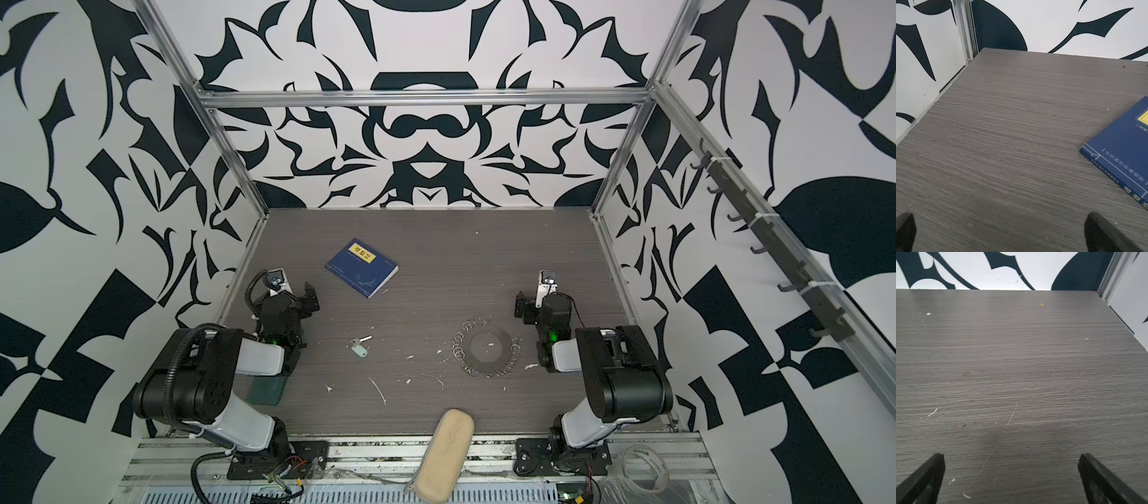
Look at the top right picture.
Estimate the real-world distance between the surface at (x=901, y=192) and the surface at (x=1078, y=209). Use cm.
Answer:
18.9 centimeters
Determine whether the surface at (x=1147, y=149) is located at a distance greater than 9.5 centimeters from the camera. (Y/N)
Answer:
Y
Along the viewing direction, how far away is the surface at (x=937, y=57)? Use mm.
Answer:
376 millimeters
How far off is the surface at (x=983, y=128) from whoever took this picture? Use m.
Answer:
0.256 meters
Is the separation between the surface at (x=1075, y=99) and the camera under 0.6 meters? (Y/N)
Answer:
Y
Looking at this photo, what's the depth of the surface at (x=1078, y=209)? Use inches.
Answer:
7.3 inches
